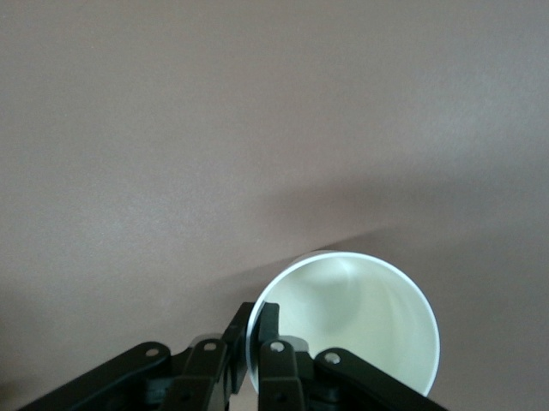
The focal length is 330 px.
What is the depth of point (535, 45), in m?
0.207
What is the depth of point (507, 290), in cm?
20.9
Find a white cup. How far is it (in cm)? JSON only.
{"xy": [352, 301], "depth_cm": 20.6}
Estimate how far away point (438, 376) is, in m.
0.211
